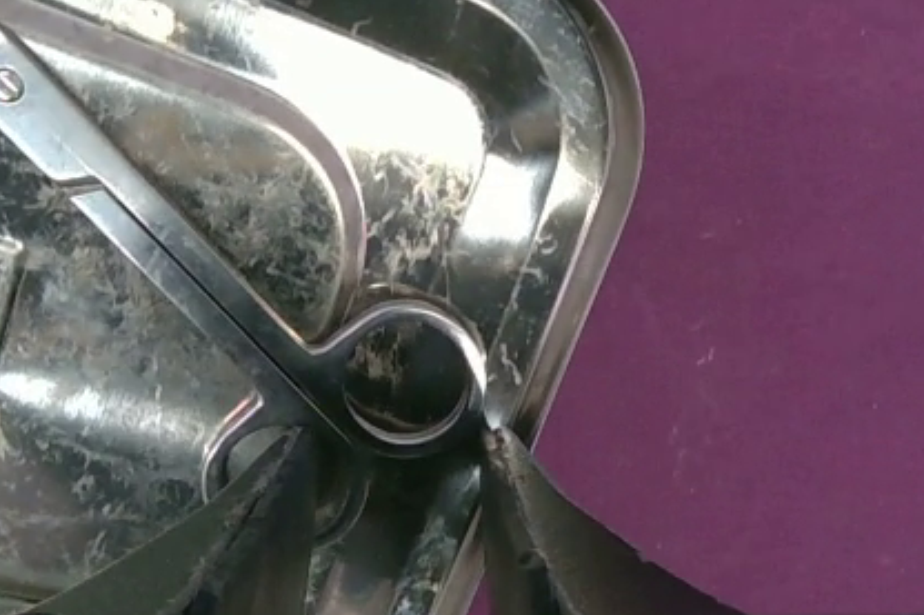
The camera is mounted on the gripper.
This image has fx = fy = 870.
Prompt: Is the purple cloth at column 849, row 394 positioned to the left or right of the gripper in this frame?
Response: Right for the purple cloth at column 849, row 394.

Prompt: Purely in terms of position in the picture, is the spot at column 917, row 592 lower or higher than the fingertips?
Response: The spot at column 917, row 592 is lower in the picture.

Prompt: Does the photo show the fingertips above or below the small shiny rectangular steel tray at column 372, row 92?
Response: In the photo, the fingertips are below the small shiny rectangular steel tray at column 372, row 92.

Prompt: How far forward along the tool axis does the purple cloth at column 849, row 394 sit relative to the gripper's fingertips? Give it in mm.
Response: About 22 mm, forward only.

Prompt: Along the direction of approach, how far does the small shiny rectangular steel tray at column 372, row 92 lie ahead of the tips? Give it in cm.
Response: About 3.7 cm along the axis.

